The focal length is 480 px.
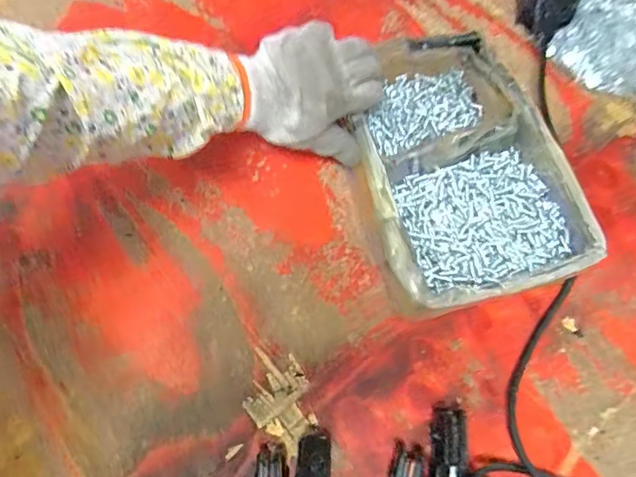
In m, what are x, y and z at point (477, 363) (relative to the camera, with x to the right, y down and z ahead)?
(0.140, 0.111, 0.442)

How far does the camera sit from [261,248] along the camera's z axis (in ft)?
1.529

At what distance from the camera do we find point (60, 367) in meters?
0.419

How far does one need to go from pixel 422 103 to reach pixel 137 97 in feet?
0.956

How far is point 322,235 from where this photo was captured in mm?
472

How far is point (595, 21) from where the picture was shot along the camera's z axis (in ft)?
1.746

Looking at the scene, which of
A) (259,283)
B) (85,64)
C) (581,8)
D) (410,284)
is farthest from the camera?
(581,8)

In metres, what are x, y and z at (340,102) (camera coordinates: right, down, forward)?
(0.020, -0.123, 0.437)

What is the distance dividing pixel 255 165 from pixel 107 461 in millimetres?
301

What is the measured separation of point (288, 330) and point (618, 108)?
41.7 centimetres

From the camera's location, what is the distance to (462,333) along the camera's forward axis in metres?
0.448

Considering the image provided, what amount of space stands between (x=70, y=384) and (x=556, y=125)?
538mm

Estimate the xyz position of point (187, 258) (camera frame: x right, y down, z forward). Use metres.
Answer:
(-0.126, 0.019, 0.458)

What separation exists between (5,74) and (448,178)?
0.366 meters

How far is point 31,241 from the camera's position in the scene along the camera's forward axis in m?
0.447

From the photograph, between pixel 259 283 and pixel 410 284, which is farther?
pixel 259 283

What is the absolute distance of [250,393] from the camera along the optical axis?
42.6 cm

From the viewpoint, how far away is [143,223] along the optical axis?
1.530ft

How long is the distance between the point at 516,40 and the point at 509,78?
0.116 m

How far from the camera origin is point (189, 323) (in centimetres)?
43.8

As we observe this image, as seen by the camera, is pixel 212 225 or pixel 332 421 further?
pixel 212 225

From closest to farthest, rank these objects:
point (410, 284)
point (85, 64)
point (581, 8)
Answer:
point (85, 64) < point (410, 284) < point (581, 8)

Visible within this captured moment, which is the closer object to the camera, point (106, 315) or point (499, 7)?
point (106, 315)
